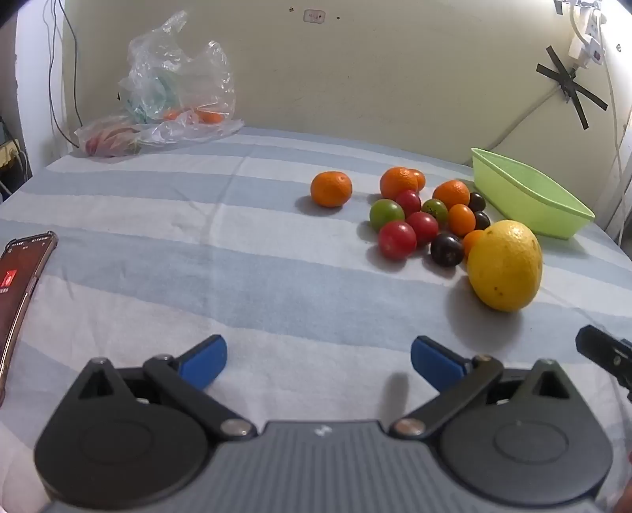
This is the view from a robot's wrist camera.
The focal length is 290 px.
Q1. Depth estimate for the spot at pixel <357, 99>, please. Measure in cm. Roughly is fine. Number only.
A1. 44

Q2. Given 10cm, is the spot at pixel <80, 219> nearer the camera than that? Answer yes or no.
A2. No.

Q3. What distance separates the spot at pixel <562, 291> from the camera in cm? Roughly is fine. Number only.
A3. 22

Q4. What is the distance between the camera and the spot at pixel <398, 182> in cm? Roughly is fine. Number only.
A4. 27

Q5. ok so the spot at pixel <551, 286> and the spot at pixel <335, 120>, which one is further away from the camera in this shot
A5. spot at pixel <335, 120>

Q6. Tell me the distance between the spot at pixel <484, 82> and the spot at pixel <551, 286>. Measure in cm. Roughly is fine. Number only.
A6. 40

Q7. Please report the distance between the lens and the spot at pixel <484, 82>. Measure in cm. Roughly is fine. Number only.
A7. 39

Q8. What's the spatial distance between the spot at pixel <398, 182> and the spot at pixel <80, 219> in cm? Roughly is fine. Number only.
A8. 32

